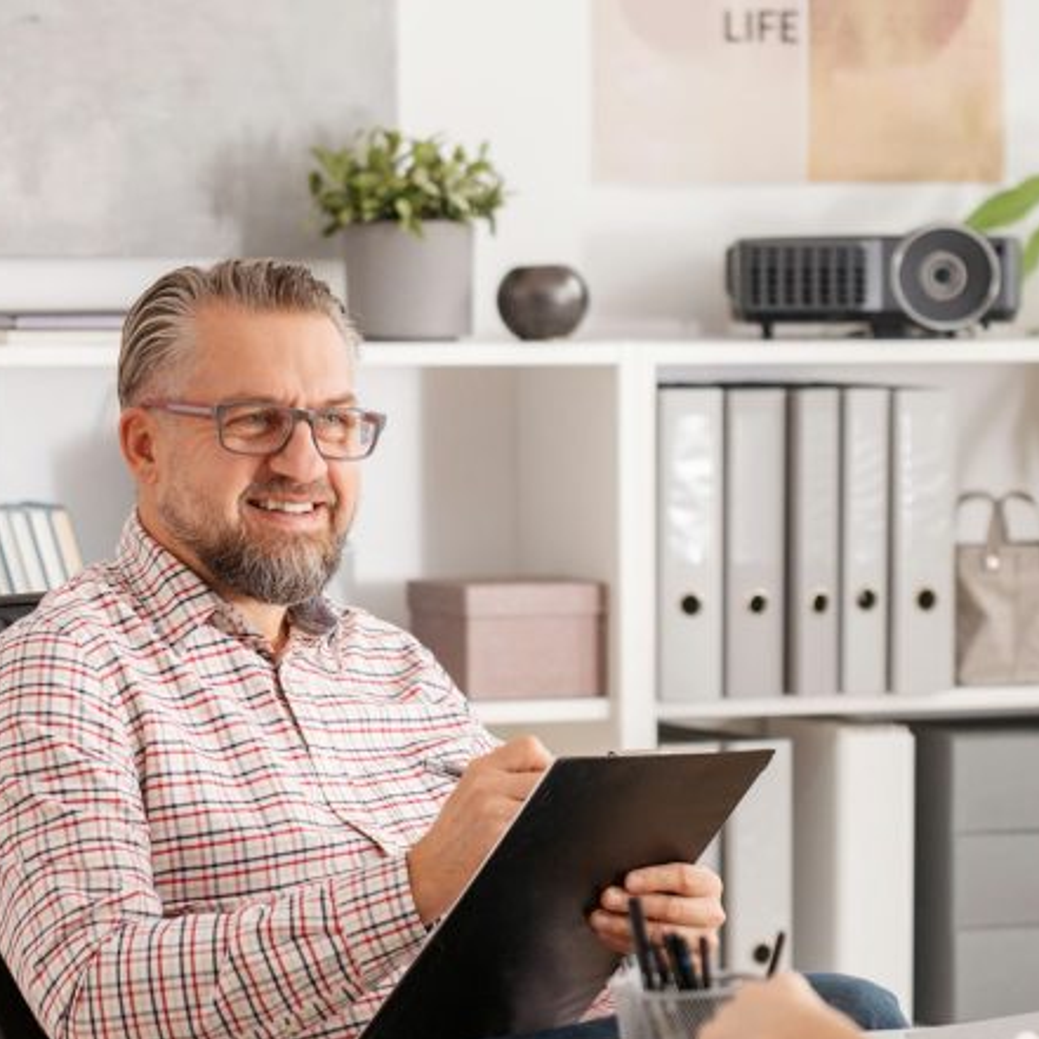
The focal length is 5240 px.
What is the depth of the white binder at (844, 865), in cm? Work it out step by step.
Edges: (904, 726), (904, 1010)
Real size ~ 32.9 cm
Size in pixels = 1010 - 726 = 284 px
Depth = focal length * real size / size in pixels = 5240 * 32.9 / 284 = 607.0 cm
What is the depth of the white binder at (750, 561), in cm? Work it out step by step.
Edges: (754, 385), (754, 699)
Real size ~ 35.3 cm
Size in pixels = 699 - 385 = 314 px
Depth = focal length * real size / size in pixels = 5240 * 35.3 / 314 = 589.1 cm
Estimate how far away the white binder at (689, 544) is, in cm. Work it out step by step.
Edges: (689, 385), (689, 703)
Real size ~ 35.5 cm
Size in pixels = 703 - 385 = 318 px
Depth = focal length * real size / size in pixels = 5240 * 35.5 / 318 = 585.0 cm
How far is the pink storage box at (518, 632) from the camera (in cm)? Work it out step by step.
Edges: (409, 630), (605, 630)
Real size ~ 21.6 cm
Size in pixels = 605 - 409 = 196 px
Depth = focal length * real size / size in pixels = 5240 * 21.6 / 196 = 577.5 cm
